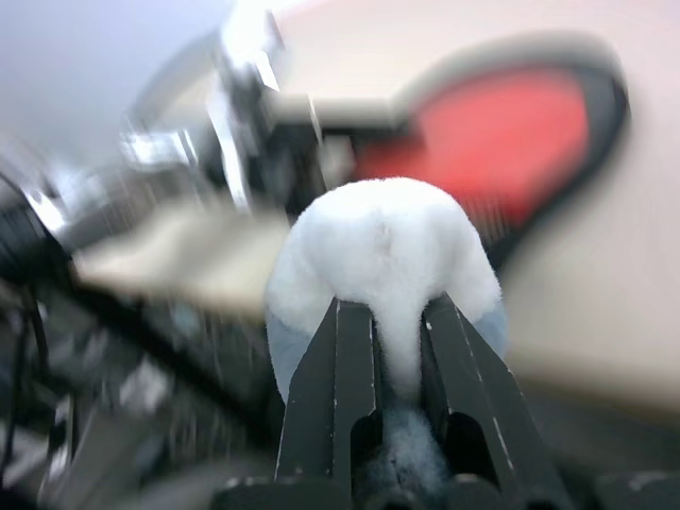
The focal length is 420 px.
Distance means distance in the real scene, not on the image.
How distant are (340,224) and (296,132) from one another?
16.1 cm

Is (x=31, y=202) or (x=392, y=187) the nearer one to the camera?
(x=392, y=187)

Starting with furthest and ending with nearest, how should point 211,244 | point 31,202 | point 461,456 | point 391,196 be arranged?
point 211,244 → point 31,202 → point 391,196 → point 461,456

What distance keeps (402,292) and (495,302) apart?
29mm

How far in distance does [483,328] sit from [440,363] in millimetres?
29

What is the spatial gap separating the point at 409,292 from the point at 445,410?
2.4cm

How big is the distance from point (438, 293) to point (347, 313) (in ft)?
0.06

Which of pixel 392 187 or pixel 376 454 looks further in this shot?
pixel 392 187

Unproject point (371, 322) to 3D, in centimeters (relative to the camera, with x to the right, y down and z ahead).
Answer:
(0.7, 1.2, 7.7)

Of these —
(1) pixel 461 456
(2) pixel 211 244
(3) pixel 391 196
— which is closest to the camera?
(1) pixel 461 456

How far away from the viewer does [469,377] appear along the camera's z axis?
0.217ft

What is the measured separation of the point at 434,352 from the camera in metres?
0.07

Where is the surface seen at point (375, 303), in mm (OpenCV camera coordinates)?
(8, 9, 80)

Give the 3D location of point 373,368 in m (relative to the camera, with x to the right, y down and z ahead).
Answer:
(0.006, 0.018, 0.068)

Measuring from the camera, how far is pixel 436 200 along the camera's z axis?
9.0 cm

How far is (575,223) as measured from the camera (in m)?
0.21

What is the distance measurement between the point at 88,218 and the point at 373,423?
261 mm

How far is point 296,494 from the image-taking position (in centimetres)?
5.1

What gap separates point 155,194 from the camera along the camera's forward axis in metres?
0.29

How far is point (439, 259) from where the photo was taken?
85 mm

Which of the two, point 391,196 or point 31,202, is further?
point 31,202

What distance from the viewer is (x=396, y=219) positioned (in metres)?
0.09

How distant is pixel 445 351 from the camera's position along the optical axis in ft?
0.23
